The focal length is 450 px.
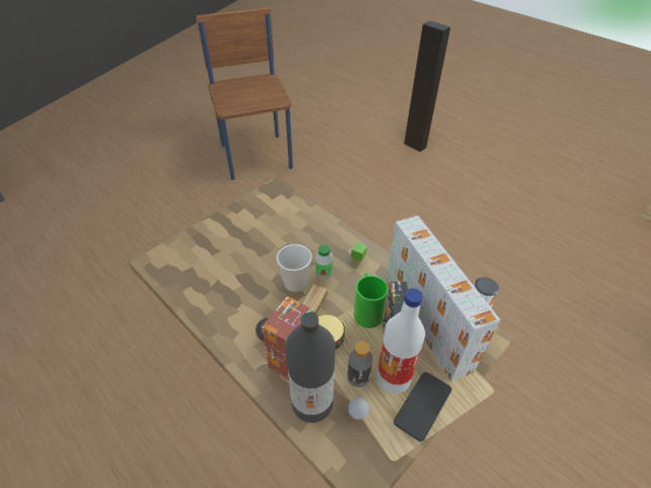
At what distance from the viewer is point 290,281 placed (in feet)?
3.700

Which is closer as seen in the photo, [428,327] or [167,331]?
[428,327]

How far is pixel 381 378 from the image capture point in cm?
96.7

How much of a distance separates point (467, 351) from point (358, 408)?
0.810ft

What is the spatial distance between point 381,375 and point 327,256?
33.0 centimetres

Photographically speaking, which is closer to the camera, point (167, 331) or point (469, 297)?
point (469, 297)

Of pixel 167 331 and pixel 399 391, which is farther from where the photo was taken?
pixel 167 331

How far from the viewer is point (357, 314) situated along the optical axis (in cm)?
107.9

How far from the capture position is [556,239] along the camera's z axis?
250.9 cm

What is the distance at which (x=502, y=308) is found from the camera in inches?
86.08

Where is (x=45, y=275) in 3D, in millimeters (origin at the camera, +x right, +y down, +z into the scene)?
(-1446, 160, 2302)

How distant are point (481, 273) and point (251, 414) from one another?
4.347 ft

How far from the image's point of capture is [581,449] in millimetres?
1739

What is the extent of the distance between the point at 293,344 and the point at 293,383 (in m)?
0.113

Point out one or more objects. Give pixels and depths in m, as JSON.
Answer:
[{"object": "bottle", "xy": [401, 346], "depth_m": 0.846}, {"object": "box", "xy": [444, 300], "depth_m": 0.931}, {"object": "cup", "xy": [294, 260], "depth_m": 1.176}]

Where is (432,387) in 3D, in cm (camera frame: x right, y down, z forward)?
(23.2, 31.1, 98.2)

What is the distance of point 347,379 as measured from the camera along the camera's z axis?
100.2cm

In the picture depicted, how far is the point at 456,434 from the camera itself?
177.1cm
